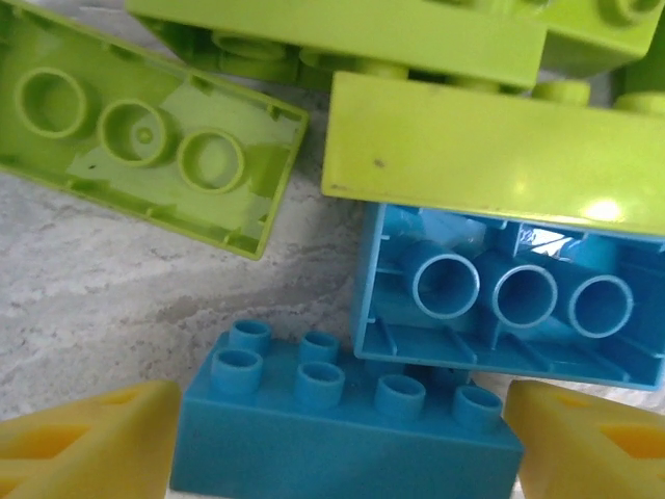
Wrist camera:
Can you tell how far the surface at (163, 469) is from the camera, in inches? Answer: 3 inches
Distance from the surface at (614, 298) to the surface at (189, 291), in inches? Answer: 4 inches
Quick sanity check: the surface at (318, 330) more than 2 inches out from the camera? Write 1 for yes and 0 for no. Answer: 1
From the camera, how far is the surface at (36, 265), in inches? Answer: 4 inches
